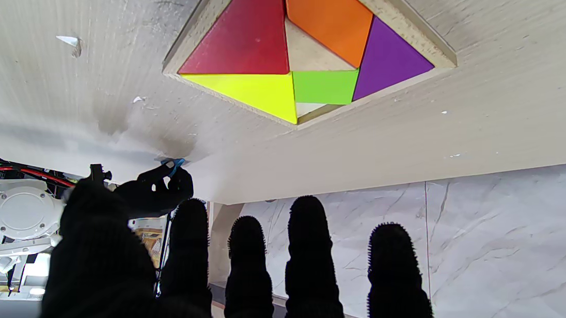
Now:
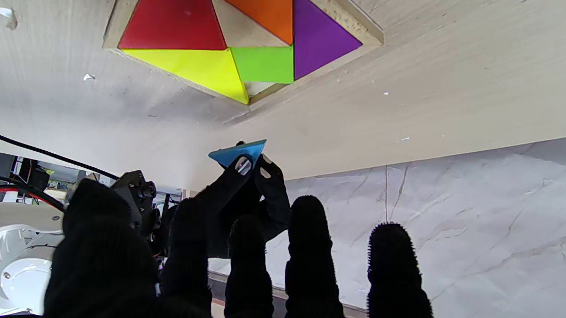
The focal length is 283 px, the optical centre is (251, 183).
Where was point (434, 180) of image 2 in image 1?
[480, 197]
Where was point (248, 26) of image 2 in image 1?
[316, 52]
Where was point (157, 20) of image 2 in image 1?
[224, 47]
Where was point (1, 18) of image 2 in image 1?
[66, 46]
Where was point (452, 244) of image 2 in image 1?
[502, 265]
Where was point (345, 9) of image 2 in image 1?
[423, 33]
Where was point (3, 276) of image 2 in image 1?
hidden
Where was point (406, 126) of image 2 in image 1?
[458, 144]
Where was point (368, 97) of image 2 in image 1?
[424, 116]
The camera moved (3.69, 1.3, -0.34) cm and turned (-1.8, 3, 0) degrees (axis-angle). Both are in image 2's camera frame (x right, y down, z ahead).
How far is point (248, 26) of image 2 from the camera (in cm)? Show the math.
Match in image 1: (316, 52)
Lens distortion: small
Corrected for the turn = (316, 52) rotated by (1.8, -3, 0) degrees = (301, 43)
Parallax in x = 301 − 248 = 53 px
Pixels from centre = 301 − 251 = 50 px
Depth = (focal length × move right − pixels from centre × move ahead) / parallax = (283 × 3.69 − 50 × (-0.34)) / 53 = (1044.27 − (-17)) / 53 = 1061.27 / 53 = 20.0 cm
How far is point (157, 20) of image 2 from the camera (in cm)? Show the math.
Match in image 1: (224, 47)
Lens distortion: small
Corrected for the turn = (224, 47) rotated by (1.8, -3, 0) degrees = (208, 35)
Parallax in x = 208 − 157 = 51 px
Pixels from centre = 208 − 251 = -43 px
Depth = (focal length × move right − pixels from centre × move ahead) / parallax = (283 × 3.69 − (-43) × (-0.34)) / 51 = (1044.27 − 14.62) / 51 = 1029.65 / 51 = 20.2 cm
